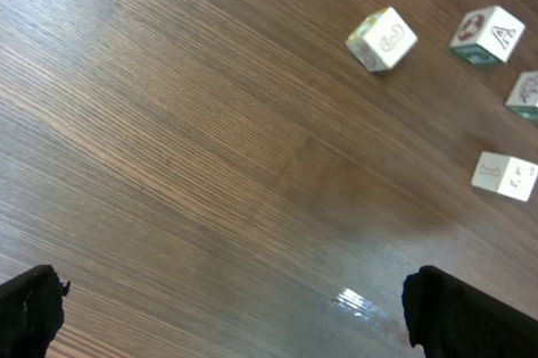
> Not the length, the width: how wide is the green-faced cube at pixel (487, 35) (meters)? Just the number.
0.042
